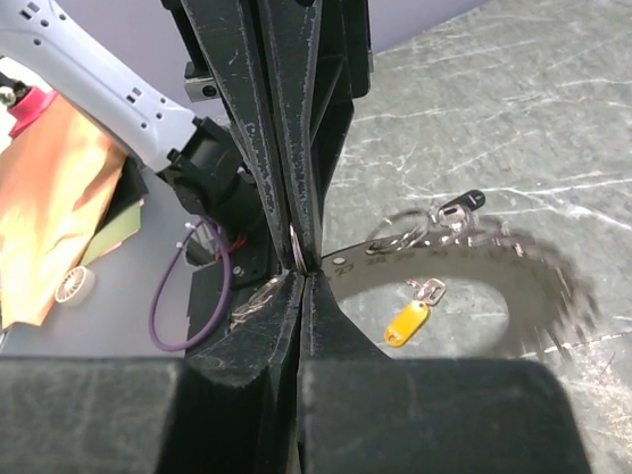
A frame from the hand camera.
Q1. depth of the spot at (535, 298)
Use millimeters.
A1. Looks like 358 millimeters.

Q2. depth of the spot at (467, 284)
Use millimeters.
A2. Looks like 394 millimeters.

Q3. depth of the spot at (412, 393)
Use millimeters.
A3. Looks like 33 millimeters.

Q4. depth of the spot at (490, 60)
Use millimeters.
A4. Looks like 546 millimeters.

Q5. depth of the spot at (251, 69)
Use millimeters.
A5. Looks like 128 millimeters.

